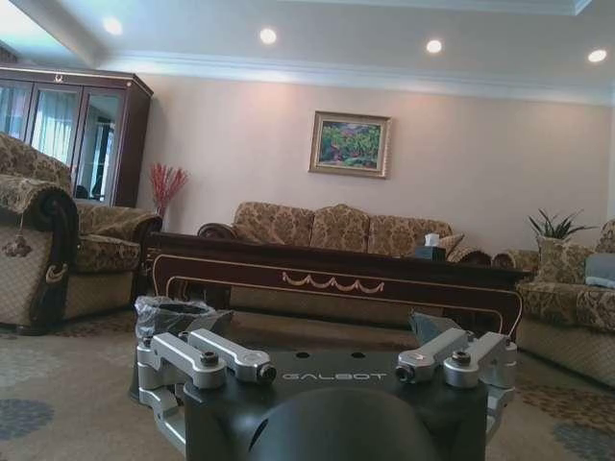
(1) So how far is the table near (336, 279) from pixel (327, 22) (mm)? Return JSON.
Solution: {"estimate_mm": 2581}
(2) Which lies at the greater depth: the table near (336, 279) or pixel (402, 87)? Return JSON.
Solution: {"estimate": "pixel (402, 87)"}
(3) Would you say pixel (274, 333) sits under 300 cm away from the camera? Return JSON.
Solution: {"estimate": true}
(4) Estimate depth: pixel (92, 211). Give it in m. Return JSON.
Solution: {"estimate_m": 2.474}
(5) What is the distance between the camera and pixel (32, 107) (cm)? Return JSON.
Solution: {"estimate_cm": 367.8}
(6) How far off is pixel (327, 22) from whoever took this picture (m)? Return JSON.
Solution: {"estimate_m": 3.252}
